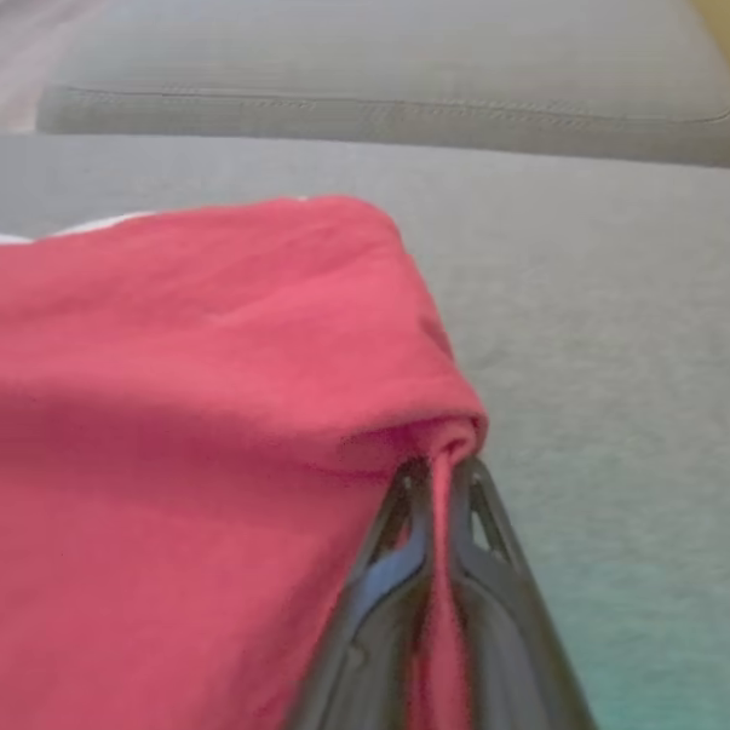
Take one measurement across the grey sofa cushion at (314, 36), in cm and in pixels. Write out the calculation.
Actual size ≈ 51.8 cm
Endpoints: (93, 25), (721, 57)
Size in the image = √((721 − 93)² + (57 − 25)²) = 629 px
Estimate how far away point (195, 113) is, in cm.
41.8
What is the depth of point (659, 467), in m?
0.157
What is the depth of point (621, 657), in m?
0.124
